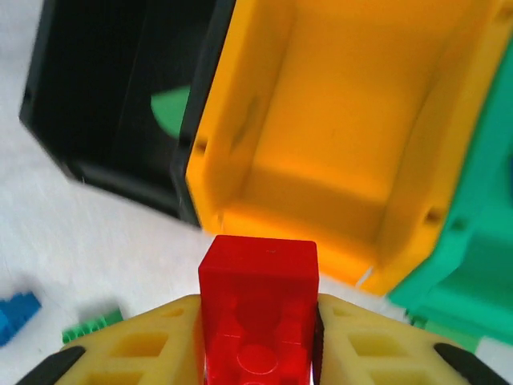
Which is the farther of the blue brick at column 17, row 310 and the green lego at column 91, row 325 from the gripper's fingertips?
The blue brick.
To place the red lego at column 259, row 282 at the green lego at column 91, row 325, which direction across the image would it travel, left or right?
Left.
